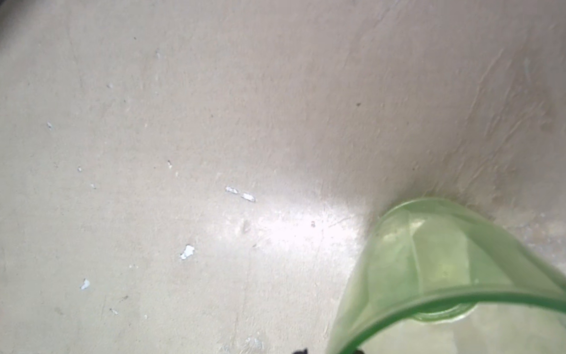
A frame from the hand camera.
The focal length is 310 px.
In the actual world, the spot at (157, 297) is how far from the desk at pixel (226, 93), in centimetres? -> 12.8
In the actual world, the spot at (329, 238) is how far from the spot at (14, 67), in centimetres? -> 18.6
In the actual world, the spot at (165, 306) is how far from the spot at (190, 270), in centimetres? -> 3.3
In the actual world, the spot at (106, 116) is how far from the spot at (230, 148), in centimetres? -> 7.0
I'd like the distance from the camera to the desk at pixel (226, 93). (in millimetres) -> 159
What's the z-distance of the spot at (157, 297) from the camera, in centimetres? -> 20.3
